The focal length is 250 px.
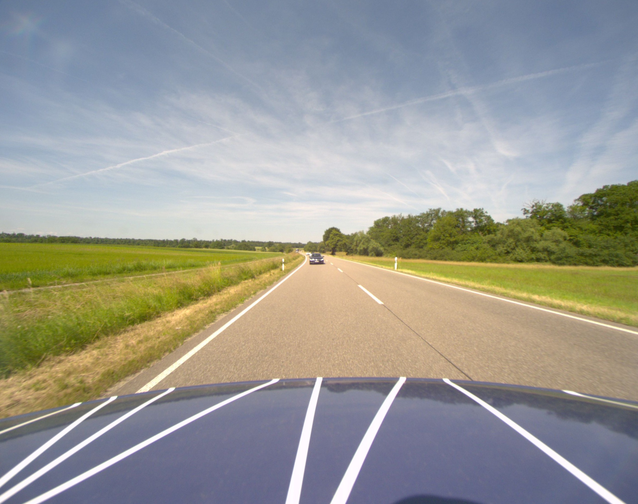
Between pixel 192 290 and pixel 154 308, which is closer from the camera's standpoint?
pixel 154 308

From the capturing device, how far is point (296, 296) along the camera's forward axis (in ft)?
31.3

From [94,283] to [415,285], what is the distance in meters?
16.4

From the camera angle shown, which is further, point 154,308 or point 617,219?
point 617,219

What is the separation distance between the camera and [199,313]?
7.02 meters

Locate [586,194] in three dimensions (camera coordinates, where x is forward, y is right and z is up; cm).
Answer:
(7689, 8370, 1781)

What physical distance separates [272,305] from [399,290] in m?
5.39

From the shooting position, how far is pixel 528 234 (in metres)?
67.8

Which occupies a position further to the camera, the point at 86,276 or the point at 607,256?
the point at 607,256

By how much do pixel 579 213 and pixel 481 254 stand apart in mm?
31762

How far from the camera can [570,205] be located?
72.2 meters

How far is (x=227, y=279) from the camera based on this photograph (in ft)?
42.0

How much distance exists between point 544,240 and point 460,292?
77328 millimetres

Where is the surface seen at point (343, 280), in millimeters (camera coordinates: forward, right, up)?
(14109, 1418, -1634)

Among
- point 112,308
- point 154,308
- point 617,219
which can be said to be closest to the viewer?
point 112,308

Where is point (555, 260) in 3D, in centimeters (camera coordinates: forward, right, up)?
(6305, 6088, -227)

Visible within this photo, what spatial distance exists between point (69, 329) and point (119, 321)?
2.89ft

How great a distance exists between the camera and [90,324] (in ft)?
16.7

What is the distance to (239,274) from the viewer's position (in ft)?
50.4

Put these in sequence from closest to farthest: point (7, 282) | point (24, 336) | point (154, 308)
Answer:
point (24, 336), point (154, 308), point (7, 282)

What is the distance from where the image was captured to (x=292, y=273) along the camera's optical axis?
19809mm

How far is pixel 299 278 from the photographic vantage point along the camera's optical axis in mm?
15976

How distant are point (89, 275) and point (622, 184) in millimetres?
114979
